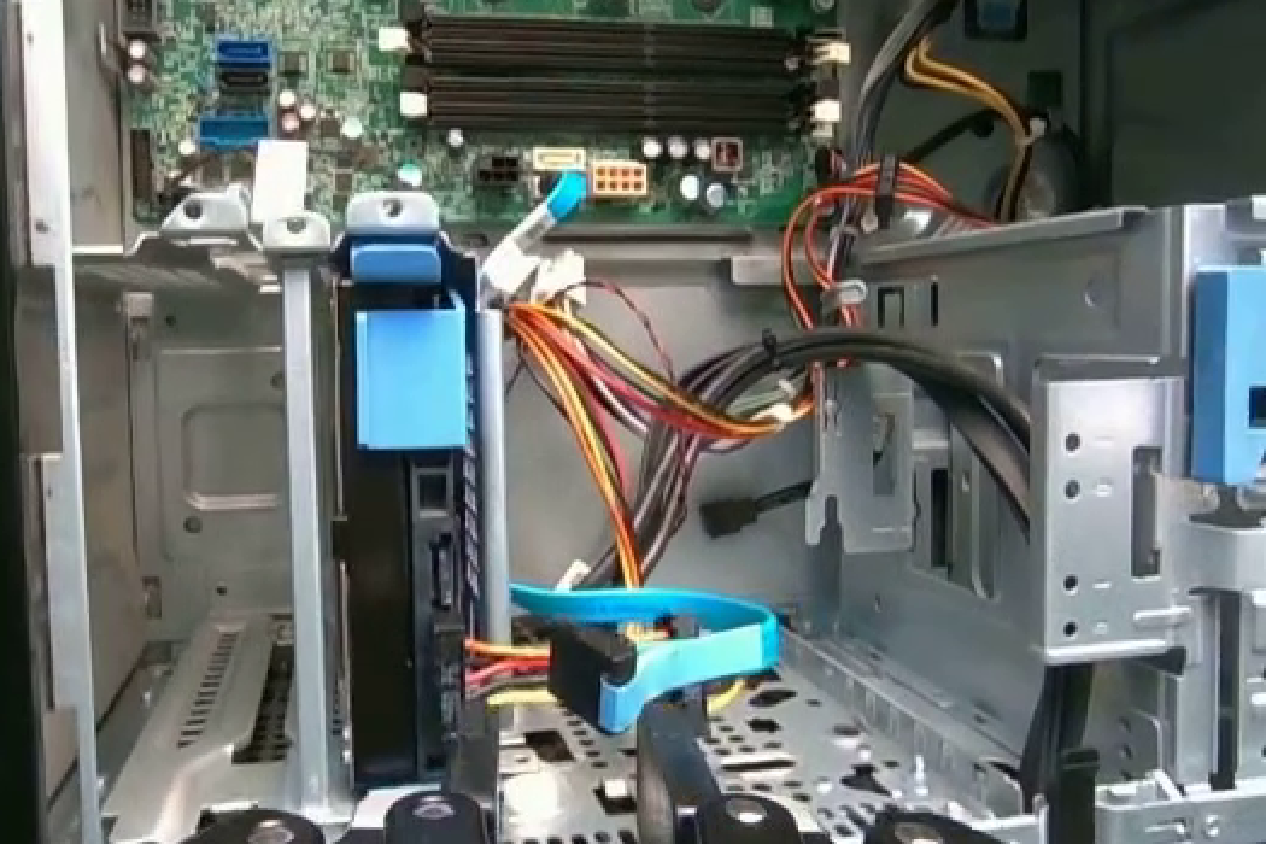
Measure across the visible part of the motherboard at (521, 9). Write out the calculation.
Actual size: about 24.2 cm
Opposite edges: (121, 9), (835, 9)
Apparent size = 835 - 121 = 714 px
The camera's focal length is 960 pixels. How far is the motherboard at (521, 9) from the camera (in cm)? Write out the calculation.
Depth = focal length * actual size / apparent size = 960 * 24.2 / 714 = 32.5 cm
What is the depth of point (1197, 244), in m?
0.204
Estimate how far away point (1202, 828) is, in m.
0.203
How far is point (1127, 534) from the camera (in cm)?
20.4
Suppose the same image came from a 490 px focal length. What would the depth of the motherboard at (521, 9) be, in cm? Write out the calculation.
Depth = focal length * actual size / apparent size = 490 * 24.2 / 714 = 16.6 cm
